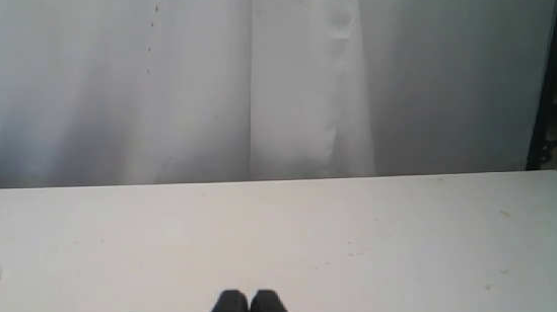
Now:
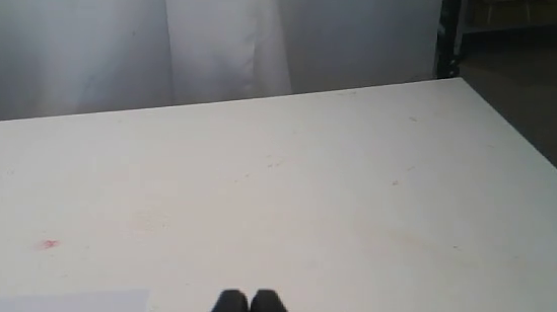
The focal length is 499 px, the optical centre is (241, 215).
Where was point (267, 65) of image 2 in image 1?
[346, 148]
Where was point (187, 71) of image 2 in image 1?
[265, 151]
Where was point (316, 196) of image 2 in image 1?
[401, 297]
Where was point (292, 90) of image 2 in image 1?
[370, 173]
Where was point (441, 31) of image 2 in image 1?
[532, 120]
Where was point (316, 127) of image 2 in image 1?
[398, 217]
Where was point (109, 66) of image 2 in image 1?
[191, 144]
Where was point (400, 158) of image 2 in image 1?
[493, 259]
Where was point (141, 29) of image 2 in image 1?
[225, 112]
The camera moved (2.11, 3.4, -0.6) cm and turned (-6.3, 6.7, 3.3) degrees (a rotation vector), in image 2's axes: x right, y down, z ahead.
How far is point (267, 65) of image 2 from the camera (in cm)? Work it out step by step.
Match in image 1: (346, 148)
Lens distortion: small
Without the rotation = (346, 148) rotated by (6.3, -6.7, -3.3) degrees = (282, 88)
Disparity in y = 88 − 65 = 23 px
Pixels from centre = 88 − 215 = -127 px
Depth = (focal length × move down − pixels from centre × move ahead) ÷ disparity = (499 × 3.4 − (-127) × (-0.6)) ÷ 23 = (1696.6 − 76.2) ÷ 23 = 1620.4 ÷ 23 = 70.5 cm
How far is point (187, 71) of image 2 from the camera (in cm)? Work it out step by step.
Match in image 1: (265, 151)
Lens distortion: small
Without the rotation = (265, 151) rotated by (6.3, -6.7, -3.3) degrees = (201, 94)
Disparity in y = 94 − 71 = 23 px
Pixels from centre = 94 − 215 = -121 px
Depth = (focal length × move down − pixels from centre × move ahead) ÷ disparity = (499 × 3.4 − (-121) × (-0.6)) ÷ 23 = (1696.6 − 72.6) ÷ 23 = 1624 ÷ 23 = 70.6 cm
